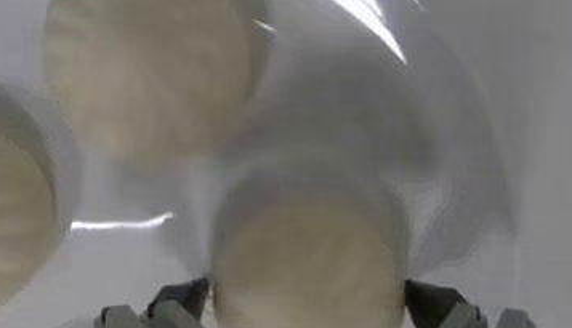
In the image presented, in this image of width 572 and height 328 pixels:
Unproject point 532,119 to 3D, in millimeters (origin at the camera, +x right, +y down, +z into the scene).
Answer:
(114, -21, 243)

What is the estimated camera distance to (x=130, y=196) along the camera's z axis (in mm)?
228

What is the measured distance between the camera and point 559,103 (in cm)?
24.3

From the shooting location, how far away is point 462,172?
231 mm

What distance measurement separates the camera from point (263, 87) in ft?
0.742

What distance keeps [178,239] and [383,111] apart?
10.6 centimetres

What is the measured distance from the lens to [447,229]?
0.235m

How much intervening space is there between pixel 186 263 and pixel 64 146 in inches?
2.87

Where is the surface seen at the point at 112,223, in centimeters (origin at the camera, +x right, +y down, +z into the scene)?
(-7.6, 2.6, 22.8)

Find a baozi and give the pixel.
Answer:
(306, 260)

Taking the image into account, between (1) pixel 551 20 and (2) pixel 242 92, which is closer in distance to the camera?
(2) pixel 242 92

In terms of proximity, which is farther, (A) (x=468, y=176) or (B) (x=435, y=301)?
(A) (x=468, y=176)

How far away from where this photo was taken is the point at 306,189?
0.240m

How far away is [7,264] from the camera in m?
0.207

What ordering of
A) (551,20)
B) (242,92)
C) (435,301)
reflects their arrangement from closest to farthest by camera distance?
1. (435,301)
2. (242,92)
3. (551,20)

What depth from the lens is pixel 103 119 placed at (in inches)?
8.25

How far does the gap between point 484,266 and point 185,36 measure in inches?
6.48

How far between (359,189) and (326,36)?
0.224 ft
